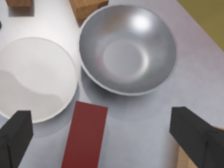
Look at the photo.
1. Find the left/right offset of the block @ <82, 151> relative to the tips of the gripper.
Left: 0.014 m.
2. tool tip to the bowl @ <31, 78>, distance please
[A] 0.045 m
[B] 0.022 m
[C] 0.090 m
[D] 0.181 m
D
